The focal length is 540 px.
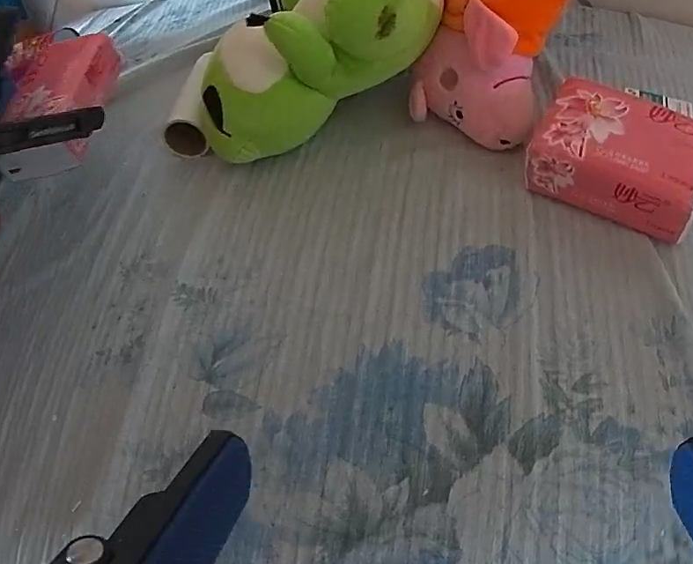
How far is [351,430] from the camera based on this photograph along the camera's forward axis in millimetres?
306

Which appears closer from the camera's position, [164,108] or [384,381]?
[384,381]

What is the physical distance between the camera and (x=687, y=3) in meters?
0.459

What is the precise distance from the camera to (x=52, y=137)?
12.77 inches

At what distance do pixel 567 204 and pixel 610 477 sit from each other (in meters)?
0.194

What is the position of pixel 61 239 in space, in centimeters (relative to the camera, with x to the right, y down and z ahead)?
(-26.5, -3.8, 44.8)

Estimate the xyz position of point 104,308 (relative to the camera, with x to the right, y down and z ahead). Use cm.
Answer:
(-19.1, 2.0, 39.3)

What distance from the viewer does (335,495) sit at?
11.28 inches

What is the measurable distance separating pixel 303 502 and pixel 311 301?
0.131 meters

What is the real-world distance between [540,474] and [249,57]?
338mm

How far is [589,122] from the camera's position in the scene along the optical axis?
321 millimetres

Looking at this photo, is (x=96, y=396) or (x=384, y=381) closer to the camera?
(x=384, y=381)

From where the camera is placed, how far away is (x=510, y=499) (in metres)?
0.265

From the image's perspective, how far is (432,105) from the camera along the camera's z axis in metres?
0.407

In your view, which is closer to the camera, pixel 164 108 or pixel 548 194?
pixel 548 194

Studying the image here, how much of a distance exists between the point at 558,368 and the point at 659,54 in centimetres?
36.6

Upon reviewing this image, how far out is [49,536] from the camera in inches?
11.90

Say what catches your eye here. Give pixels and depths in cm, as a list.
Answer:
- cardboard tube (189,121): 43.1 cm
- green frog plush (317,50): 34.1 cm
- pink pig plush (484,85): 36.4 cm
